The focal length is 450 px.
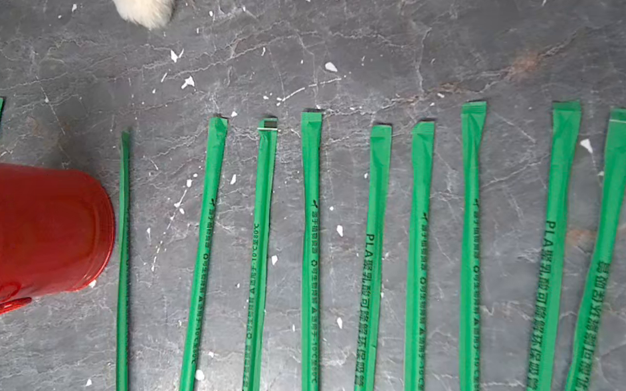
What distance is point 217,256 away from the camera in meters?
0.323

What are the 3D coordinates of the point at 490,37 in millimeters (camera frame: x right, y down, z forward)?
(110, -93, 281)

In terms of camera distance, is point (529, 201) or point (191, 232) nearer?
point (529, 201)

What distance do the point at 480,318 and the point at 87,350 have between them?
29.1cm

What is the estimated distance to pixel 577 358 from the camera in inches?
10.29

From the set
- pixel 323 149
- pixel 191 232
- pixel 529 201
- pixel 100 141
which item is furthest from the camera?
pixel 100 141

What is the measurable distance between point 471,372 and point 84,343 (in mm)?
285

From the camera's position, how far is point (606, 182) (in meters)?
0.261

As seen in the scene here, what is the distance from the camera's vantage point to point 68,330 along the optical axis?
35.4 cm

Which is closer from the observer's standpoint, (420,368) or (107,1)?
(420,368)

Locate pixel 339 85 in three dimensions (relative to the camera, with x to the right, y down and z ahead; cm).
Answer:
(1.7, -7.1, 30.5)

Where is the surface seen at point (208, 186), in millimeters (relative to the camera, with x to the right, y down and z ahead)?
(-77, -7, 322)

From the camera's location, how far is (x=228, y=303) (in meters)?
0.320

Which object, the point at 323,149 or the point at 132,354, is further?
the point at 132,354

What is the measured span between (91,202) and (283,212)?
5.80 inches

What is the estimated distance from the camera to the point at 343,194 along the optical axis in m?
0.301

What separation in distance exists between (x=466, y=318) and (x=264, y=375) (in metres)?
0.139

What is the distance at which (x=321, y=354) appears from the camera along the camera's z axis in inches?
11.86

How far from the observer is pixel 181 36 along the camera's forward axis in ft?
1.104

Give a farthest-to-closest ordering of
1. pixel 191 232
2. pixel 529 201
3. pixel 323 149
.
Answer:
pixel 191 232 → pixel 323 149 → pixel 529 201

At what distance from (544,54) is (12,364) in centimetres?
45.4

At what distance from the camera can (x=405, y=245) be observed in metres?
0.290

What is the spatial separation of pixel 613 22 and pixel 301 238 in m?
0.224
